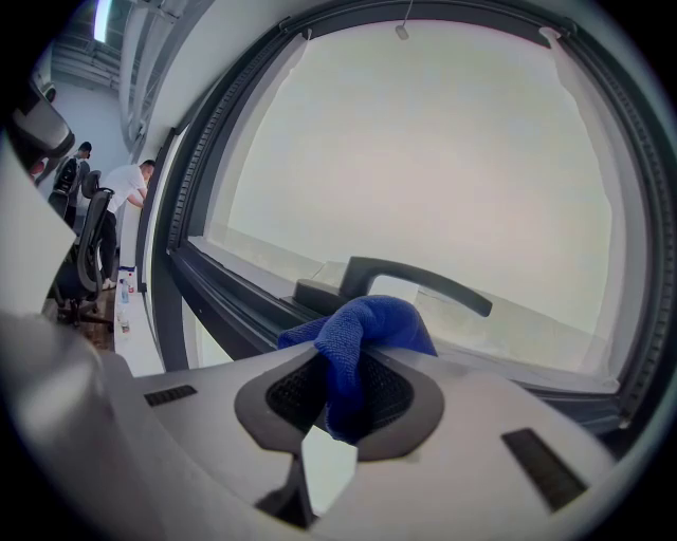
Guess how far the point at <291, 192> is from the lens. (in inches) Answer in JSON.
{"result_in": 8.3}
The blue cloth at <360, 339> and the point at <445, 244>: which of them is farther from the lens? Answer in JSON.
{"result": "point at <445, 244>"}
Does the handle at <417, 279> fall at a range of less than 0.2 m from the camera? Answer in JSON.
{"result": true}
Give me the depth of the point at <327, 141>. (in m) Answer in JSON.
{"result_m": 0.191}
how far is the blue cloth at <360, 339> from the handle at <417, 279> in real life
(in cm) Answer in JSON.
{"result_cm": 7.5}
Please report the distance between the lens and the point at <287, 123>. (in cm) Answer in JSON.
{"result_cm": 22.7}
